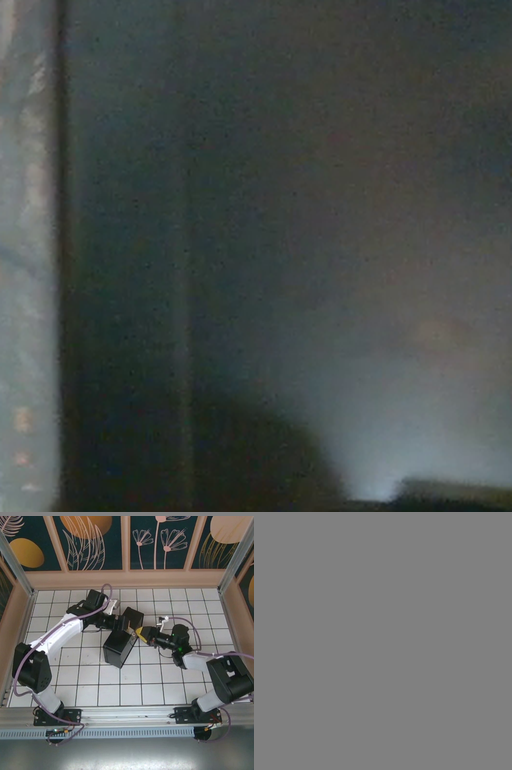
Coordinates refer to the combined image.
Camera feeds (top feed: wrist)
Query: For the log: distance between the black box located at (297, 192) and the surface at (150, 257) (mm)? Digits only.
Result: 23
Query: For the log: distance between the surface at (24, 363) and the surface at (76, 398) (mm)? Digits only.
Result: 14
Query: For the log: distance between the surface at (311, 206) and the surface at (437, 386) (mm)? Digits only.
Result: 32
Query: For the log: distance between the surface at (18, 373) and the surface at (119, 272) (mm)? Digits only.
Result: 21
